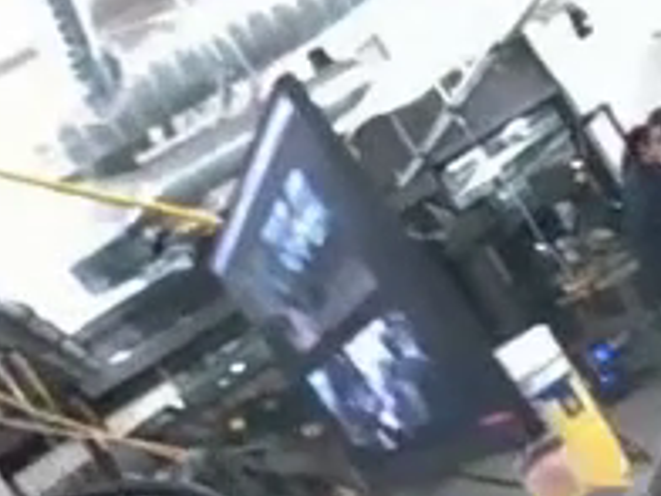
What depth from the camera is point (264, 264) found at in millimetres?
1267

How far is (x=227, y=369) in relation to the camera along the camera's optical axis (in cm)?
481.9

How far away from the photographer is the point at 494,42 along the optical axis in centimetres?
512.0

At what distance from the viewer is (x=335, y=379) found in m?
1.271

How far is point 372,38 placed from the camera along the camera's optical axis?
5157 mm

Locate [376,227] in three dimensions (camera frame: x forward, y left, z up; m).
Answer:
(0.996, -0.044, 0.017)

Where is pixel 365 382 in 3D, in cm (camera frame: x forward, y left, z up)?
(120.0, -4.1, -14.8)

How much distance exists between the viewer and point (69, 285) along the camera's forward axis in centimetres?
496.1

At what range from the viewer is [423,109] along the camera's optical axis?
5155 millimetres

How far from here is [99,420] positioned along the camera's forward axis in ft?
15.889

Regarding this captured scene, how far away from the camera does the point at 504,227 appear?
5010 mm
